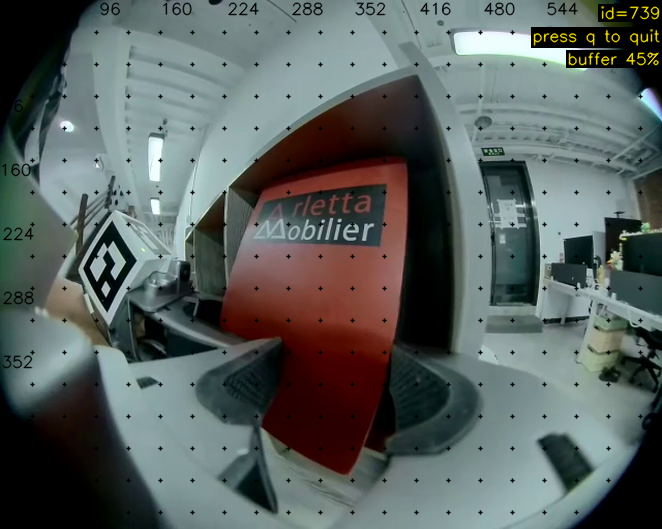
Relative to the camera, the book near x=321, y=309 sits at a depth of 10.1 centimeters.
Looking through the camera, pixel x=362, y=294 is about 9.3 centimeters away.
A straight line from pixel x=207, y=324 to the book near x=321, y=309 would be 9.7 centimeters long.
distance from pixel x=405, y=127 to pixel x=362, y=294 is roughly 13.5 centimeters
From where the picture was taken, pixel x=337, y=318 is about 9.4 centimeters away.
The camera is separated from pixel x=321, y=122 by 9.7 centimeters.
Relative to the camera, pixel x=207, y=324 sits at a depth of 10.3 centimeters.
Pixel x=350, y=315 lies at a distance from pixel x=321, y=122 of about 14.3 centimeters.
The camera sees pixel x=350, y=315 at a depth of 9.1 centimeters.
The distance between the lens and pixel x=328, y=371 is 9.4 centimeters.
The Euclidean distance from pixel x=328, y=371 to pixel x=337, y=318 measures 3.9 centimeters.
